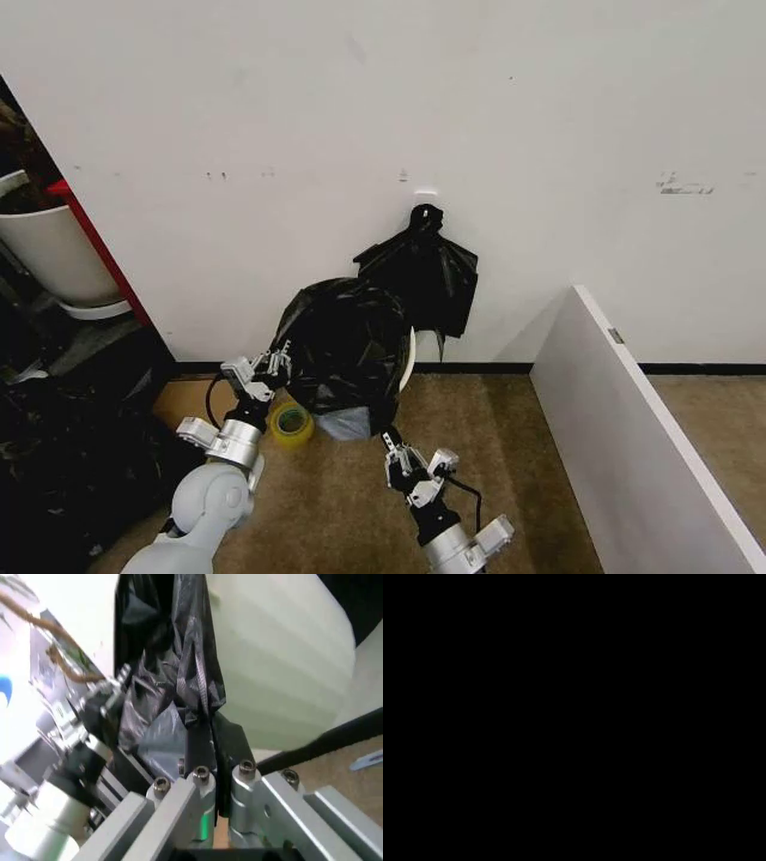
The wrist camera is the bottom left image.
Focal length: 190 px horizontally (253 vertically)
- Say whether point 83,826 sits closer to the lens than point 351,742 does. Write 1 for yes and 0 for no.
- 1
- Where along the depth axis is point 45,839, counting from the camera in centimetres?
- 20.5 cm.
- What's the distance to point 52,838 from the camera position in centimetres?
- 20.7 cm.
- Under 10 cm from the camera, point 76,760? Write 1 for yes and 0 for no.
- 0
